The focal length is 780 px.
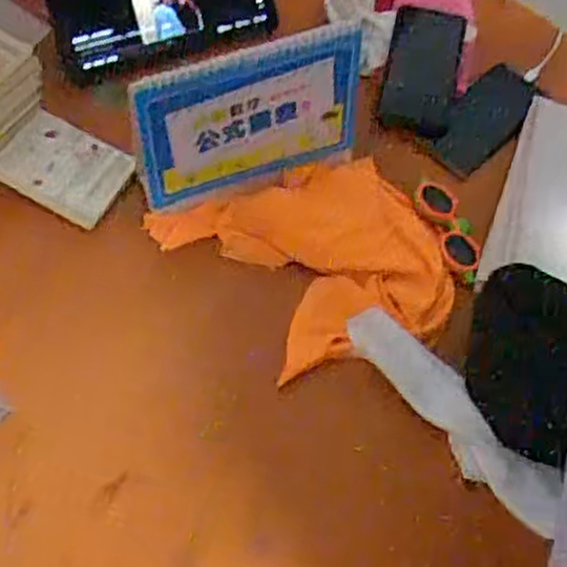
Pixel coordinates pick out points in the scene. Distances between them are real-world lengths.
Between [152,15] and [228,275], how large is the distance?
11.79 inches

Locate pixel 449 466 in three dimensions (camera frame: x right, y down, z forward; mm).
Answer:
(134, 147, 663)

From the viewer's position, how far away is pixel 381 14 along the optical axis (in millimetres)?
849

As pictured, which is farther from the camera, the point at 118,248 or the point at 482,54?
the point at 482,54

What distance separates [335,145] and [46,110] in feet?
0.96

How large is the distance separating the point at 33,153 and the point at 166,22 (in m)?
0.20

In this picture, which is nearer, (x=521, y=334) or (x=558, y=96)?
(x=521, y=334)

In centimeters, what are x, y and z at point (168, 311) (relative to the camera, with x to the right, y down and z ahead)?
(-10.5, 2.4, 71.1)

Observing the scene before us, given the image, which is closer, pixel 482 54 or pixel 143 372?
pixel 143 372

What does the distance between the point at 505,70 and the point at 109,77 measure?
436 mm

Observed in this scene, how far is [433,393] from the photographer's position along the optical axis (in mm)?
675

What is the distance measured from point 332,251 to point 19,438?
31.7 centimetres

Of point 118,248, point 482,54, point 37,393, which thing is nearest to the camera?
point 37,393

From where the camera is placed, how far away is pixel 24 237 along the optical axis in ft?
2.36

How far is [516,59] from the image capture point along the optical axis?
86.6 cm

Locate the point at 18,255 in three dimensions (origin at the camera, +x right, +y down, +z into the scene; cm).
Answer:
(-24.7, -2.6, 71.1)

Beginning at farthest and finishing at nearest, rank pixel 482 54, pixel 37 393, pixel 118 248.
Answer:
pixel 482 54, pixel 118 248, pixel 37 393

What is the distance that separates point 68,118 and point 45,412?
0.997 feet

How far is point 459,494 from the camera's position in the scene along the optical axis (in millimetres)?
659

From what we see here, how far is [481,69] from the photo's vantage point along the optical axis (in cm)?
85.9

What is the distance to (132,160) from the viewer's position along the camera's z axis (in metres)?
0.76

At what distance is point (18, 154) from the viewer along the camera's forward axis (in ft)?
2.45

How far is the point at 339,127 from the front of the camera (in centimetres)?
73.5
